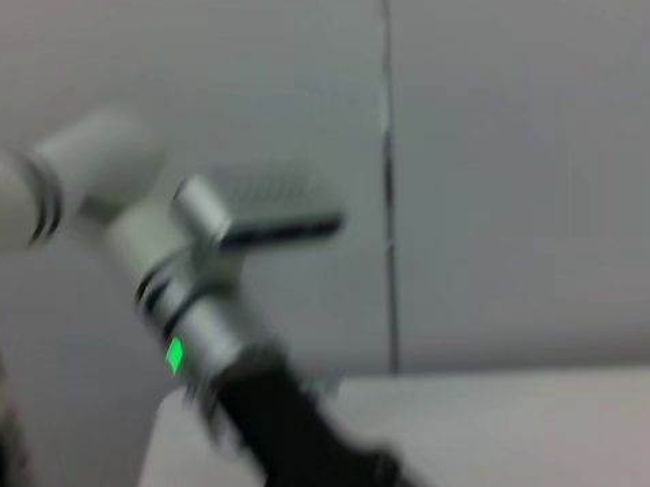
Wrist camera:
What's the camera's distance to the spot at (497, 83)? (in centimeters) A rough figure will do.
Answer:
68 centimeters
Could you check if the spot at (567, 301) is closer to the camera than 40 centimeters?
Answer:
no
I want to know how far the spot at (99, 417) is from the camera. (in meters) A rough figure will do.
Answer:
0.84 meters
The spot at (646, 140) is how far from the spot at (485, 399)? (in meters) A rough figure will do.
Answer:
0.26 meters
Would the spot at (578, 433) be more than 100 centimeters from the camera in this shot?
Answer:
no
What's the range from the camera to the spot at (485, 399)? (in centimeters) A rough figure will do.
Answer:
74 centimeters
